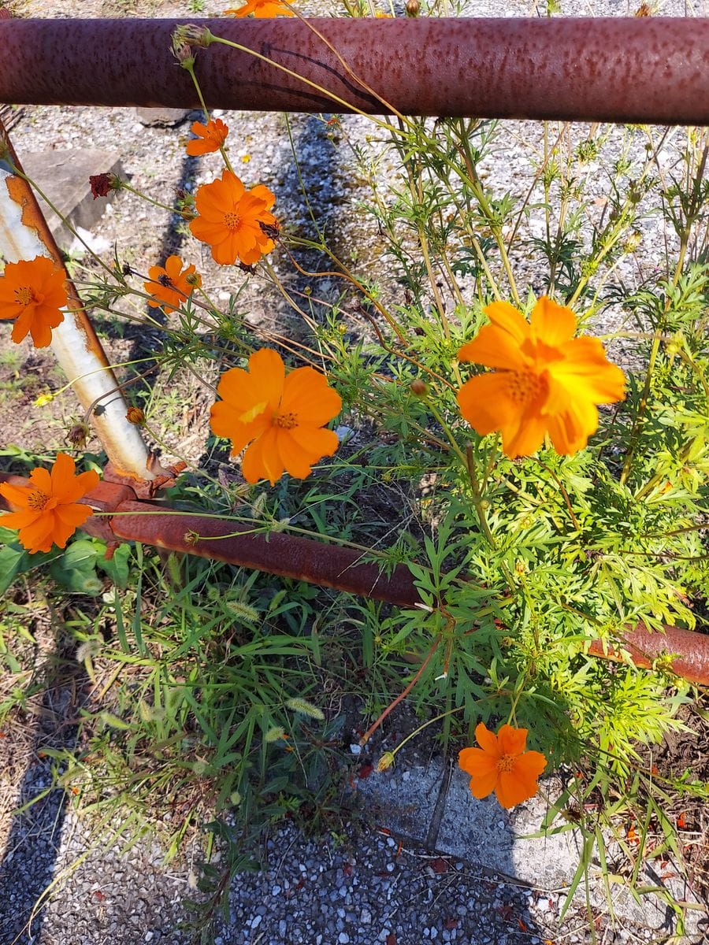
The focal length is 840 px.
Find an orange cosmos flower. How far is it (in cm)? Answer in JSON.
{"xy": [537, 379], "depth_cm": 32.1}
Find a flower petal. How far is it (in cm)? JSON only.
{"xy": [495, 349], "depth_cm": 32.2}
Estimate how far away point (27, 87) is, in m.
0.409
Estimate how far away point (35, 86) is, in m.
0.405
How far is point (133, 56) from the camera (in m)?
0.375
